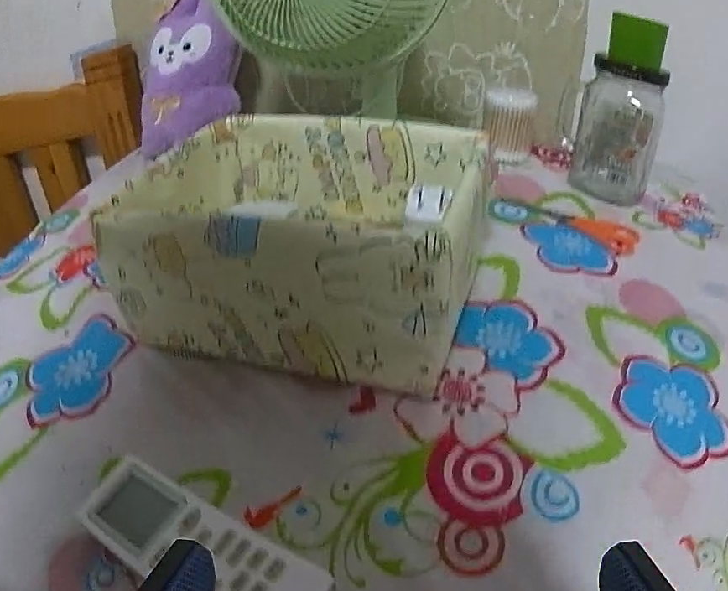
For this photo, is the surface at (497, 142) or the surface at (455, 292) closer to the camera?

Should be the surface at (455, 292).

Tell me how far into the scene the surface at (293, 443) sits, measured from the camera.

I'd estimate 247 millimeters.

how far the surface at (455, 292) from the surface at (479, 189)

Somewhere around 67 millimeters.

